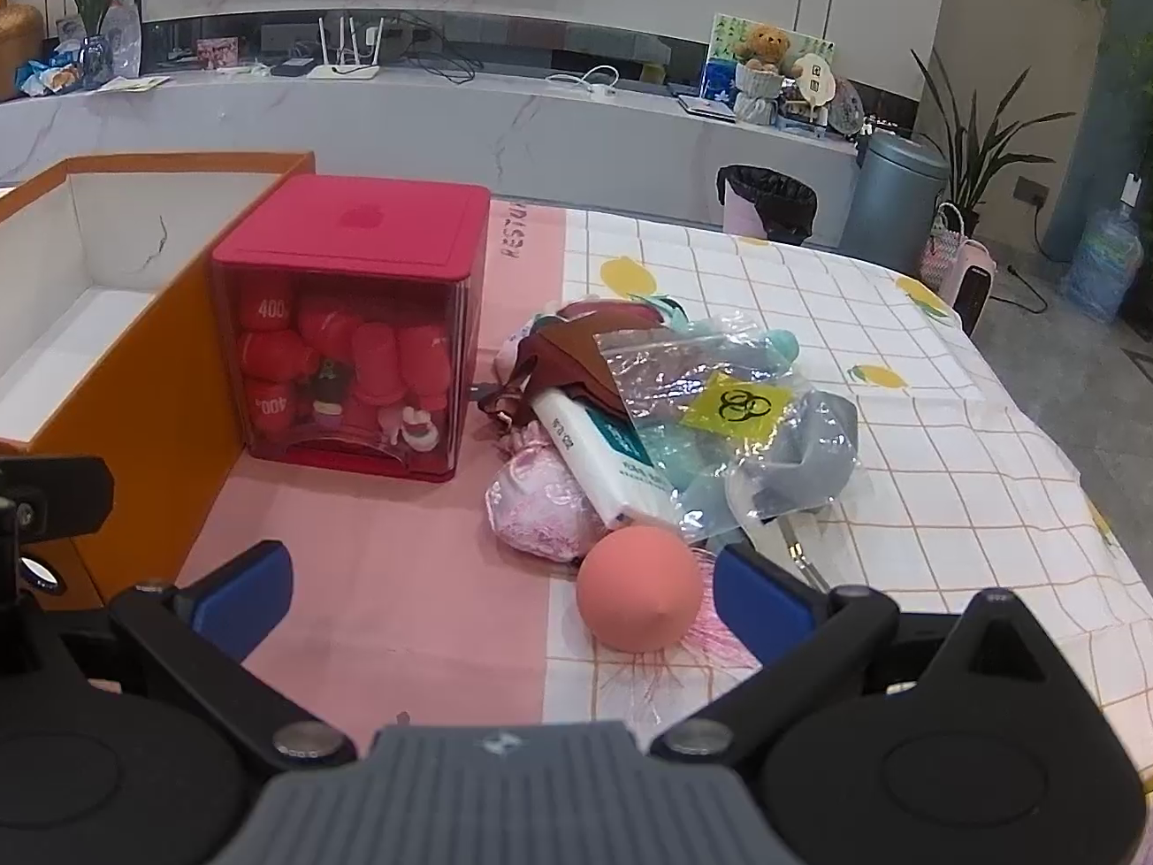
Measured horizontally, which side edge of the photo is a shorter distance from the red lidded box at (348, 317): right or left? Left.
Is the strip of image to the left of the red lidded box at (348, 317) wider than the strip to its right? No.
